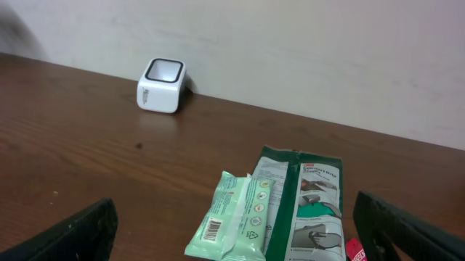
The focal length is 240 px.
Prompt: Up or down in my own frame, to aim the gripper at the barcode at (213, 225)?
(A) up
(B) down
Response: (B)

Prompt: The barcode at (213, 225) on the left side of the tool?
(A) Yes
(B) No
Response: (A)

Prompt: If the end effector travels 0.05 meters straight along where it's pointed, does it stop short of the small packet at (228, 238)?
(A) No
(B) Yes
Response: (B)

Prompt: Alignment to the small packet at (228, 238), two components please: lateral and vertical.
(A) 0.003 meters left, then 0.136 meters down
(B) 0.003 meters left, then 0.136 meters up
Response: (A)

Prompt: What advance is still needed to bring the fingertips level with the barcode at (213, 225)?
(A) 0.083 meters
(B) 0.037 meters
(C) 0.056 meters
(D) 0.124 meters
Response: (D)

